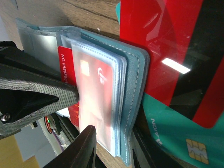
the teal chip card at (x=171, y=136) distance from pixel (x=89, y=98) (cm)	6.0
pixel (x=195, y=134) z-depth (cm)	6.0
pixel (x=204, y=139) distance to camera (cm)	5.8
the teal chip card at (x=171, y=136) depth estimate (cm)	7.1
pixel (x=195, y=134) → pixel (x=98, y=126) length (cm)	6.9
more distant: pixel (x=165, y=118) or pixel (x=99, y=155)	pixel (x=99, y=155)
